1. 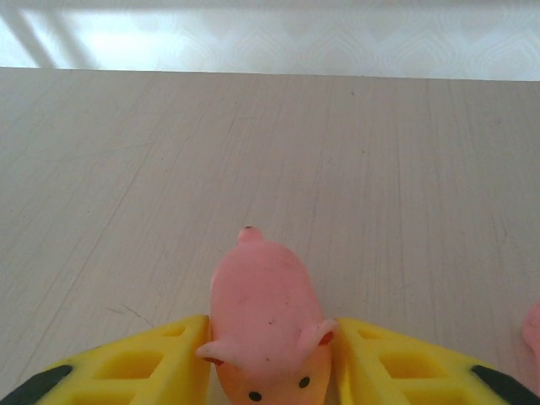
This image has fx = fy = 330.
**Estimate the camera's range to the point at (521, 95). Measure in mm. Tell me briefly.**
About 153mm.

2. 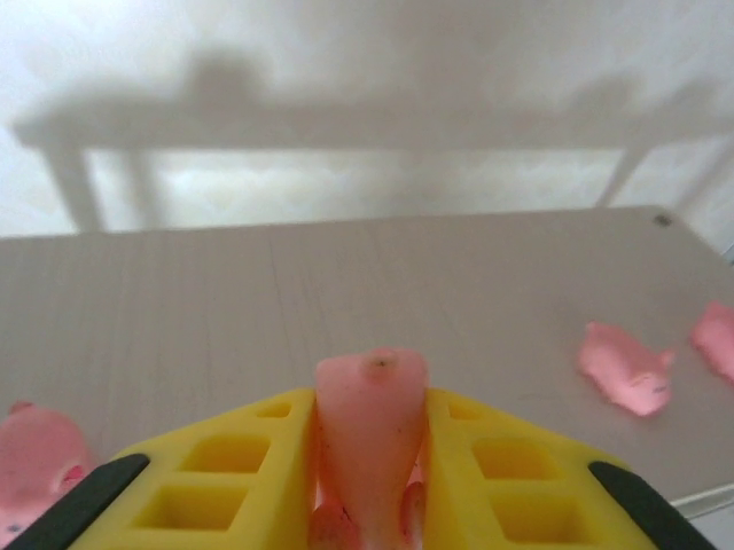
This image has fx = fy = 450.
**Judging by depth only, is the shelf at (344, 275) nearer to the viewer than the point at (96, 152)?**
yep

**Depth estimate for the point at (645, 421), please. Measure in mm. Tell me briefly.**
I'd say 223mm.

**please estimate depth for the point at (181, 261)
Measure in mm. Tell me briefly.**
Maybe 248mm.

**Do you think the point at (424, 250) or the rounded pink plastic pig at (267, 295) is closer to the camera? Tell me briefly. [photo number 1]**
Going with the rounded pink plastic pig at (267, 295).

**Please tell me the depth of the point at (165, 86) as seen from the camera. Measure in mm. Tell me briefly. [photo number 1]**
187mm, roughly.

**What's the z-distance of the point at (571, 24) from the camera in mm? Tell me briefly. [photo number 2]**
Somewhere near 330mm.

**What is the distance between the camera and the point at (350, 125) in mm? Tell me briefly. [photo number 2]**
348mm.

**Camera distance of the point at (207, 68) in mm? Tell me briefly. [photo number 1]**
300mm or so.

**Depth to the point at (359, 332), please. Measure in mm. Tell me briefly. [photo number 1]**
Maybe 79mm.

